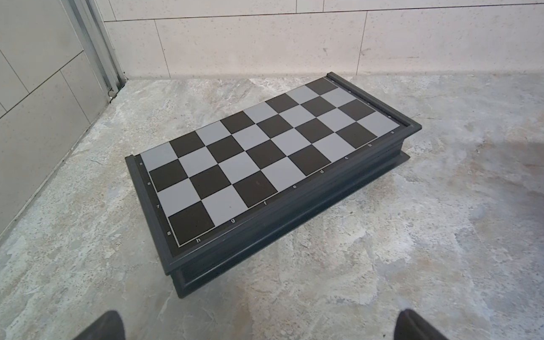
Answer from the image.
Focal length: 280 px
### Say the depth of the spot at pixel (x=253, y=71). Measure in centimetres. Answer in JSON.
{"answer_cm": 45.2}

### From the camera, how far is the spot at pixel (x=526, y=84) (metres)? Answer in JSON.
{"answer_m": 0.363}

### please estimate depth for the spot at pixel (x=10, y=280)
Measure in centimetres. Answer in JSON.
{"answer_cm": 22.8}

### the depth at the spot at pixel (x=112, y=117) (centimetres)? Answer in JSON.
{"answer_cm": 37.5}

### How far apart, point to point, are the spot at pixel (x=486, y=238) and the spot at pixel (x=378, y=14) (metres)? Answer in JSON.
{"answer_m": 0.299}

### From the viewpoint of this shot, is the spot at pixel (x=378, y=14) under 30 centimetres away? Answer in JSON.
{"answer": false}

